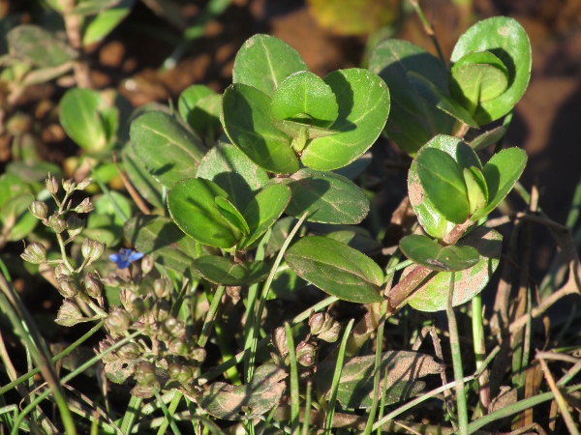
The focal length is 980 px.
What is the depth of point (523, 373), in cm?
28.9
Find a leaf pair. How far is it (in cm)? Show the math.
Position in the image: (299, 110)
Endpoints: (224, 93), (382, 128)
Span in pixels = sqrt((382 - 224)**2 + (128 - 93)**2) = 162 px
True span ~ 4.4 cm
Distance from the camera = focal length * true span / span in pixels = 980 * 4.4 / 162 = 26.6 cm
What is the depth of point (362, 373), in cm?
26.6
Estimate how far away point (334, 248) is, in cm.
26.4
